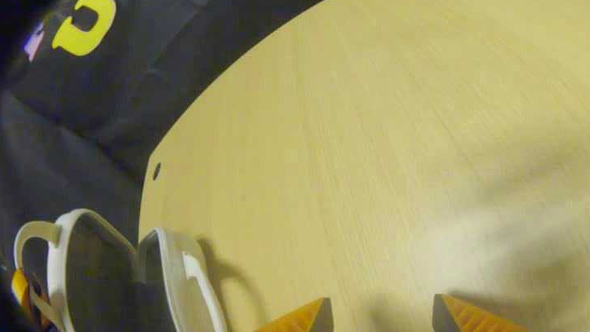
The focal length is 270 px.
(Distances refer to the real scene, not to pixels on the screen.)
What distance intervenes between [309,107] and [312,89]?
3.2 cm

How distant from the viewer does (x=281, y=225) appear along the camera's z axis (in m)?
0.25

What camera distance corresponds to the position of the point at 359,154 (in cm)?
21.9

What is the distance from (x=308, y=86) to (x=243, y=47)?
481mm

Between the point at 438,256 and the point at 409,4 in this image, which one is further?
the point at 409,4

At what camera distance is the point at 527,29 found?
0.472ft

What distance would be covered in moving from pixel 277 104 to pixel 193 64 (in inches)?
20.97

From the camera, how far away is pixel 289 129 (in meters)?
0.30

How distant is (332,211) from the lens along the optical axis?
0.702ft

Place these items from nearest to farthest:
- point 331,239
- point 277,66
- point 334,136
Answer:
1. point 331,239
2. point 334,136
3. point 277,66

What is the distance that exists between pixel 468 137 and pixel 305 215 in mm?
157

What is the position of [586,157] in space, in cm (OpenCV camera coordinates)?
(17.7, -1.3, 8.7)

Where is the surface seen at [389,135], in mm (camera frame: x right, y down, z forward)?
(77, -29, 205)

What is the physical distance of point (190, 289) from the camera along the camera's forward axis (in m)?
0.26

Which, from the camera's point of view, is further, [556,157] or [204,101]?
[204,101]

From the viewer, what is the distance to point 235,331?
0.25 metres

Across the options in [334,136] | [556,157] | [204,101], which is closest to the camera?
[556,157]

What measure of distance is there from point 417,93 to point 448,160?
3.21 inches

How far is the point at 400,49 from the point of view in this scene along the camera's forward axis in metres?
0.24

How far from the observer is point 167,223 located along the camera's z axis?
0.48 meters

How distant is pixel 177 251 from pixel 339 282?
207 mm

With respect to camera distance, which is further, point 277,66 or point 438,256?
point 277,66

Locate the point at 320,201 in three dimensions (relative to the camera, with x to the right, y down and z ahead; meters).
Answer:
(0.022, 0.036, 0.228)
